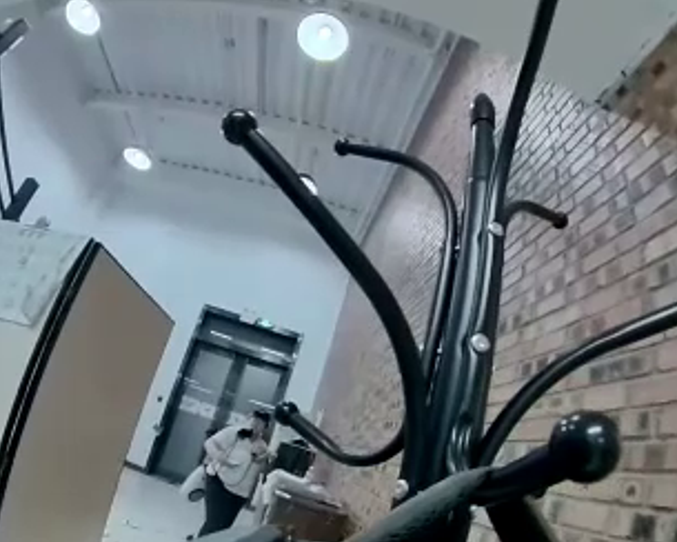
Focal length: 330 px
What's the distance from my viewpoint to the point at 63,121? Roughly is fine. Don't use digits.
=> Fifteen feet.
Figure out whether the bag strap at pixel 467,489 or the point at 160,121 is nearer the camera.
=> The bag strap at pixel 467,489.
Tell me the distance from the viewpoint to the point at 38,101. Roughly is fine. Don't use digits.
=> Thirteen feet.
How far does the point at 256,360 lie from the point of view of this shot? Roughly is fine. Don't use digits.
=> Seventeen feet.
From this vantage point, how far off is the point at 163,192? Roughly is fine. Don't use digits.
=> Twenty feet.
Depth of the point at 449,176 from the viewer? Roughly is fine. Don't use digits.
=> Eight feet.
